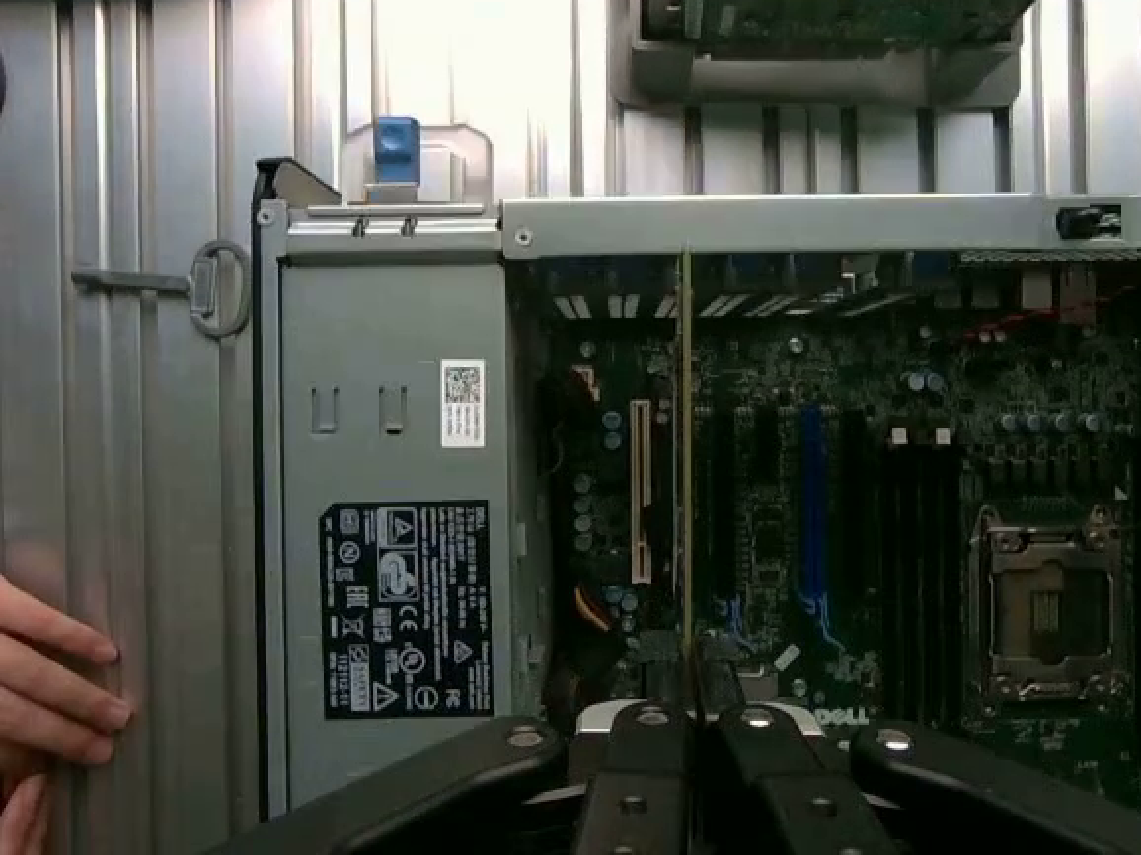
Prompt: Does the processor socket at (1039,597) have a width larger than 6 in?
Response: no

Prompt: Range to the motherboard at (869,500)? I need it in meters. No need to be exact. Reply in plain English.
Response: The distance from the camera to the motherboard at (869,500) is 0.37 m.

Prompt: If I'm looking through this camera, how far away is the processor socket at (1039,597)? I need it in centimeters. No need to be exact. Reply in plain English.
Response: The processor socket at (1039,597) sits 37 cm from the camera.

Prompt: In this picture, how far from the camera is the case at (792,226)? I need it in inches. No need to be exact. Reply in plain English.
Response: The z-distance from the camera to the case at (792,226) is 9 in.

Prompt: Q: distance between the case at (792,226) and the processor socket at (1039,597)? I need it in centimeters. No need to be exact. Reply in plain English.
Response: The actual distance between the case at (792,226) and the processor socket at (1039,597) is close to 26 cm.

